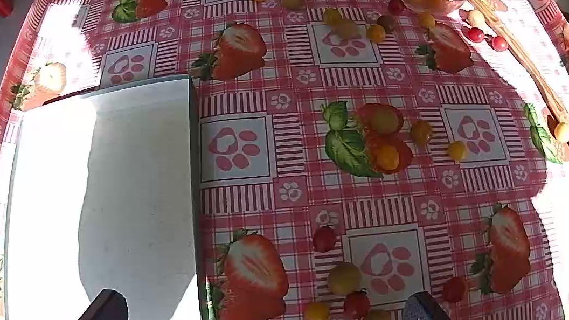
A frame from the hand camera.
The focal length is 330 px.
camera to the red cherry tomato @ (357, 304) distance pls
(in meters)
0.259 meters
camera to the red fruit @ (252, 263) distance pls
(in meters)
0.278 meters
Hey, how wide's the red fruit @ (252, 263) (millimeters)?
48 millimeters
